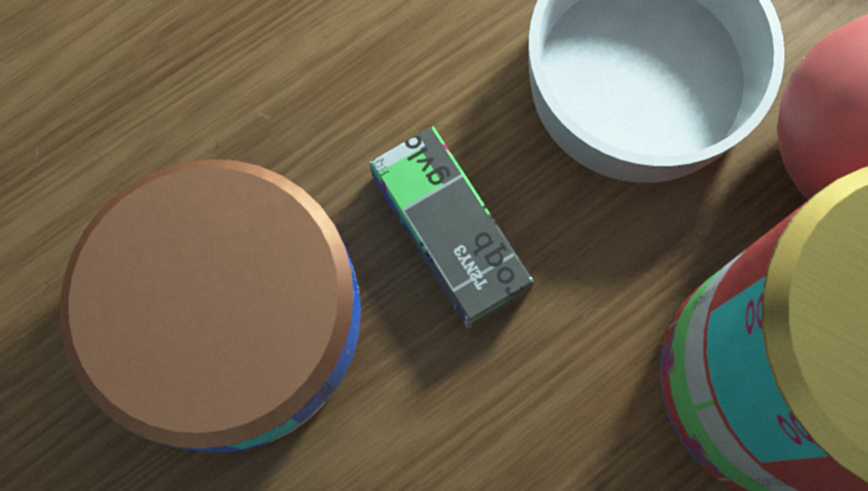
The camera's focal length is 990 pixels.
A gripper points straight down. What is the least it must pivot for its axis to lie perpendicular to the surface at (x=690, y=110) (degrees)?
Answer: 0 degrees
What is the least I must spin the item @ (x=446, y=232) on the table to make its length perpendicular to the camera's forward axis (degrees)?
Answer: 59 degrees
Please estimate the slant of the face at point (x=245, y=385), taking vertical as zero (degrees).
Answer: 90 degrees
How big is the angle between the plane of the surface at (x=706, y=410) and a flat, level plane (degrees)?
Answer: 90 degrees
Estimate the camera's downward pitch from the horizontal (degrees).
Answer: 76 degrees
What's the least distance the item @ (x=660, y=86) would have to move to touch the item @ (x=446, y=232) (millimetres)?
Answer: 32 millimetres
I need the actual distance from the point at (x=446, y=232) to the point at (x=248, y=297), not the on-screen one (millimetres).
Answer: 65 millimetres
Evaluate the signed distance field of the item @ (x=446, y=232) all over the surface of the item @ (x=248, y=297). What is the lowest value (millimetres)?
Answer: 20 millimetres
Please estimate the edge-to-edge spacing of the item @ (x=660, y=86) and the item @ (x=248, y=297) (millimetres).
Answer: 76 millimetres
